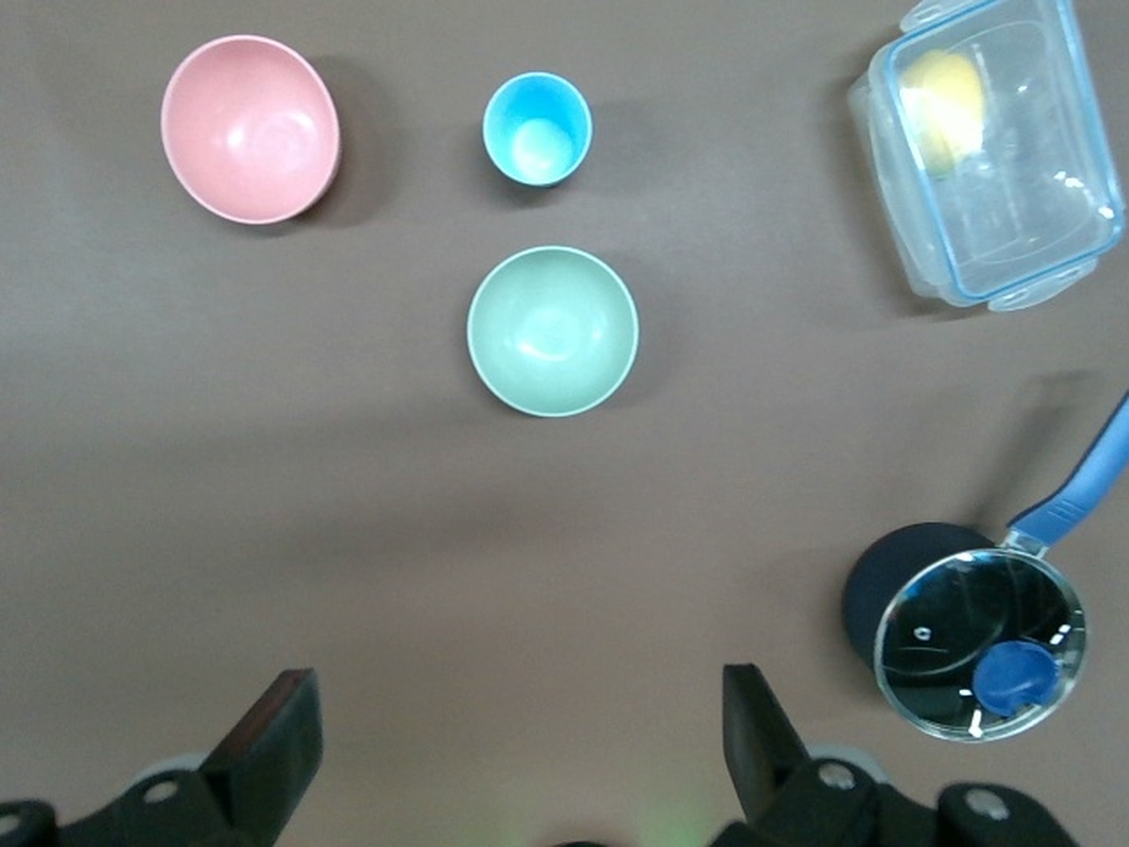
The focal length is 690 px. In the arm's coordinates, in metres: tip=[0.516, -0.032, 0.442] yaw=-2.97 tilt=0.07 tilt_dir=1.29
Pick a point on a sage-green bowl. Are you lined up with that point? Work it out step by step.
Sage-green bowl: at (553, 332)
Spot straight below the gripper: (565, 412)
Gap right in the image: about -0.011 m
Gap up in the image: about 0.063 m
Image right, in the arm's axes = (cos(yaw), sin(yaw)) = (cos(-2.97), sin(-2.97)) = (-0.985, -0.171)
Image up, in the arm's axes = (-sin(yaw), cos(yaw)) = (0.171, -0.985)
Move = gap right * image right + gap up * image up = -0.011 * (-0.985, -0.171) + 0.063 * (0.171, -0.985) = (0.022, -0.060) m
Target = tip + move = (0.516, -0.032) + (0.022, -0.060) = (0.538, -0.092) m
Distance to move = sqrt(0.022^2 + (-0.060)^2) = 0.064 m
Lined up (within 0.02 m)? 0.064 >= 0.02, so no
